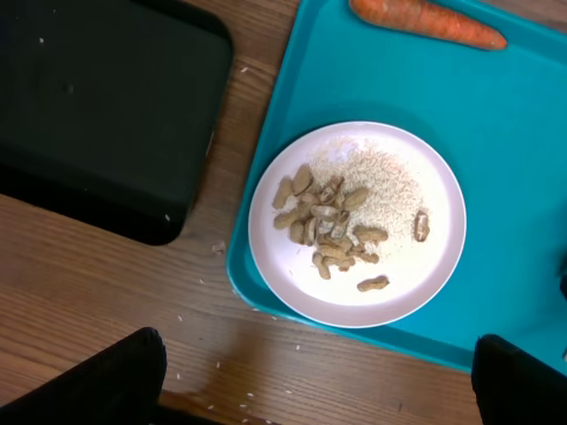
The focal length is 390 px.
### Is it more than 18 cm in a straight line from the gripper's fingertips to the carrot at 417,17? Answer yes or no.
Yes

### As seen in the frame, should the white plate at 327,300 be carried up or down to reach the carrot at 417,17?
up

### State whether the white plate at 327,300 lies to the right or left of the carrot at 417,17 as seen in the image.
left

